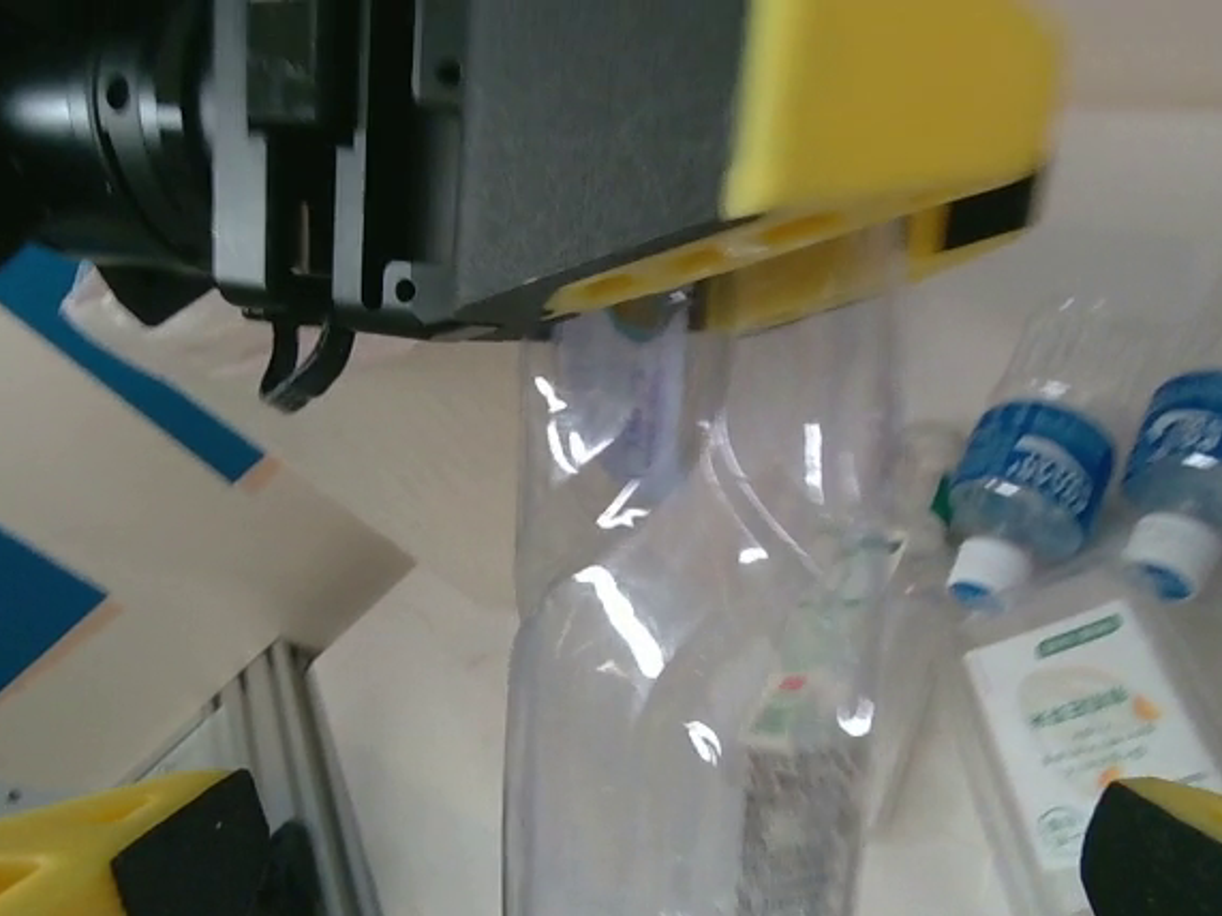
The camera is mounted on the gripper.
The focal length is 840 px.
I'm about to grab the blue-capped bottle at (1030, 482). How wide is it?
Width-wise, the blue-capped bottle at (1030, 482) comes in at 2.3 in.

i need the depth for the blue-capped bottle at (1030, 482)
In camera coordinates, the blue-capped bottle at (1030, 482) has a depth of 13.9 in.

